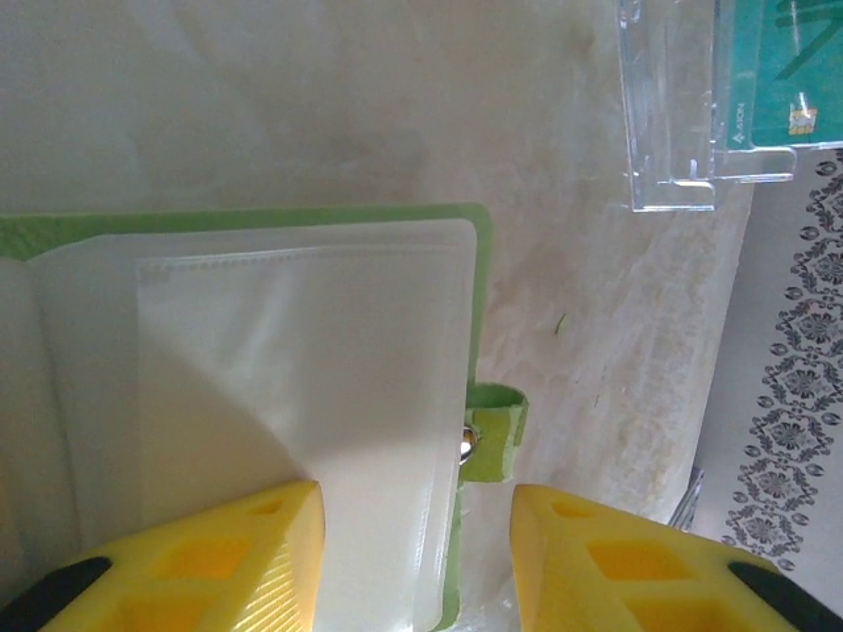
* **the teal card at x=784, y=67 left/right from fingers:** 0.139 meters right
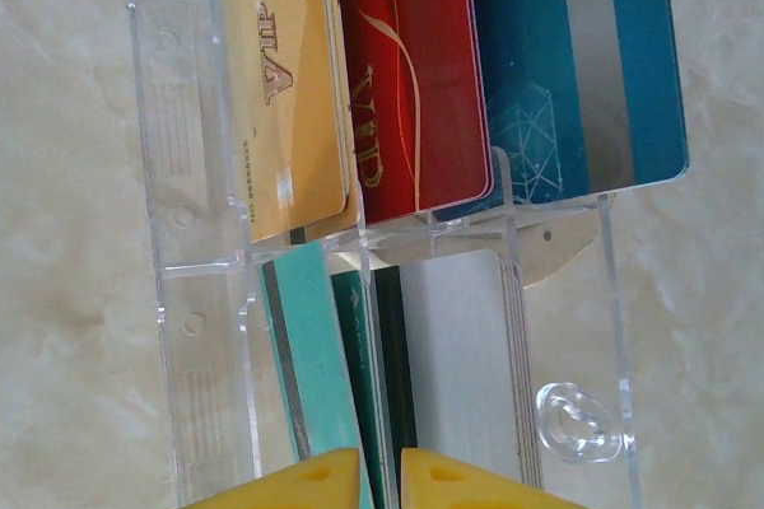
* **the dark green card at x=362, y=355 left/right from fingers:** 0.004 meters left
